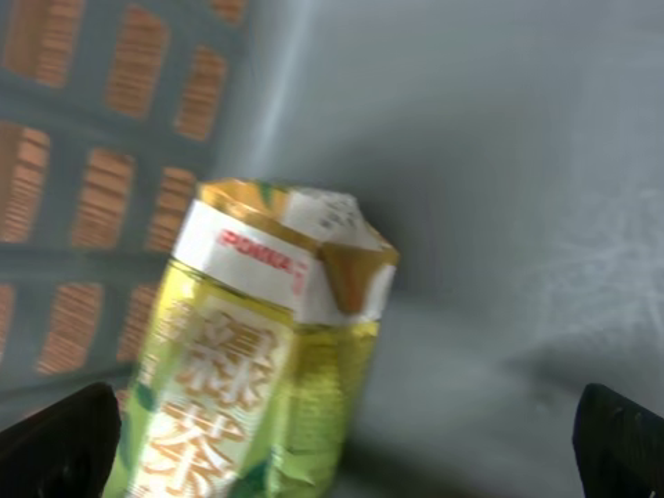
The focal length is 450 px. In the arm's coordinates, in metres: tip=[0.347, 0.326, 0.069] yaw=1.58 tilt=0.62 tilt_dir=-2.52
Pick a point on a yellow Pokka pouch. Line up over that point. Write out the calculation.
Yellow Pokka pouch: pixel (259, 343)
Going straight down, the gripper lands at: (393, 367)
Error right in the picture ≈ -0.027 m
Error up in the picture ≈ 0.009 m
Picture right, in the arm's axes = (cos(yaw), sin(yaw)) = (cos(1.58), sin(1.58)) = (-0.009, 1.000)
Picture up, in the arm's axes = (-sin(yaw), cos(yaw)) = (-1.000, -0.009)
Move = error right × picture right + error up × picture up = -0.027 × (-0.009, 1.000) + 0.009 × (-1.000, -0.009) = (-0.009, -0.027) m
Goal = tip + move = (0.347, 0.326) + (-0.009, -0.027) = (0.338, 0.299) m
Distance to move = √((-0.009)² + (-0.027)²) = 0.028 m
Lined up already (within 0.02 m)? 0.028 ≥ 0.02, so no
